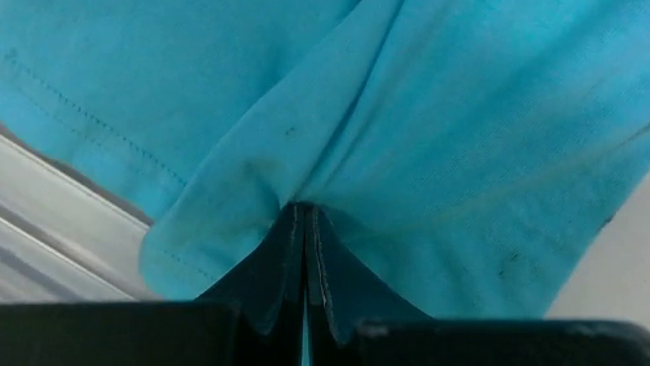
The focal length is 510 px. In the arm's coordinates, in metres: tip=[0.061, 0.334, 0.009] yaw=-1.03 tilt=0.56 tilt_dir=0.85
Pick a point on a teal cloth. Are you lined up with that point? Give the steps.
Teal cloth: at (442, 41)
Going straight down, the gripper lands at: (304, 218)
Error right in the picture ≈ 0.034 m
Error up in the picture ≈ 0.052 m
Picture right, in the arm's axes = (cos(yaw), sin(yaw)) = (cos(-1.03), sin(-1.03)) = (0.515, -0.857)
Picture up, in the arm's axes = (-sin(yaw), cos(yaw)) = (0.857, 0.515)
Move = error right × picture right + error up × picture up = 0.034 × (0.515, -0.857) + 0.052 × (0.857, 0.515) = (0.062, -0.002) m
Goal = tip + move = (0.061, 0.334) + (0.062, -0.002) = (0.123, 0.332) m
Distance to move = √(0.062² + (-0.002)²) = 0.062 m
Lined up (within 0.02 m)? 0.062 ≥ 0.02, so no
